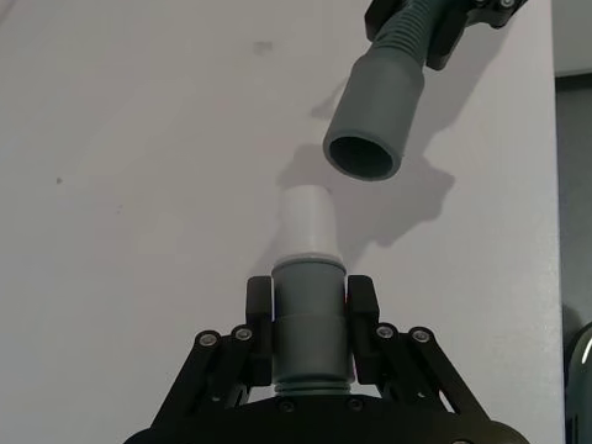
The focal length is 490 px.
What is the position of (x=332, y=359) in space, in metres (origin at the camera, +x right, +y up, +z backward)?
(0.011, -0.042, -0.147)

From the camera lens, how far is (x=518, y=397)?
24.1cm

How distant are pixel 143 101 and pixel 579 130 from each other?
985 millimetres

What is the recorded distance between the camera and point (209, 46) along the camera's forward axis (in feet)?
1.475

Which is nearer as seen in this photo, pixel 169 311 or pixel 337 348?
pixel 337 348

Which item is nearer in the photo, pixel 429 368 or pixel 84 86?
pixel 429 368

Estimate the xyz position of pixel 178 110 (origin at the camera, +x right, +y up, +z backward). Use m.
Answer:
(-0.097, 0.091, -0.400)

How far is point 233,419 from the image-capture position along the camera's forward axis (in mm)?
107

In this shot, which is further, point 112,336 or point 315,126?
point 315,126

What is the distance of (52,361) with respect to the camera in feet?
0.897

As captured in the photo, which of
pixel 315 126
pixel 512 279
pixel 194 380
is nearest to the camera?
pixel 194 380

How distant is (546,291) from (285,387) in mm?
191

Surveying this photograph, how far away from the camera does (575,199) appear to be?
95.7cm

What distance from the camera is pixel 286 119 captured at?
0.379 meters

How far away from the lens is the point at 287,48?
1.420ft

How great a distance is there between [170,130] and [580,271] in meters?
0.793

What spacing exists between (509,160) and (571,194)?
0.758 m

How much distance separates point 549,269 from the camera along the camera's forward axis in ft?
0.910

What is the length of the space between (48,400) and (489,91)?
355 millimetres

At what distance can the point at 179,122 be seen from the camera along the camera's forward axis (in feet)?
1.279

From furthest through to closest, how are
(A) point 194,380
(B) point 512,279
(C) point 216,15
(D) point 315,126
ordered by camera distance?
(C) point 216,15
(D) point 315,126
(B) point 512,279
(A) point 194,380

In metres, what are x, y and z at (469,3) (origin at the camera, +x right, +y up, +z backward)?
(0.067, 0.085, -0.191)

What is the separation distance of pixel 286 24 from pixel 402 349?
389 mm
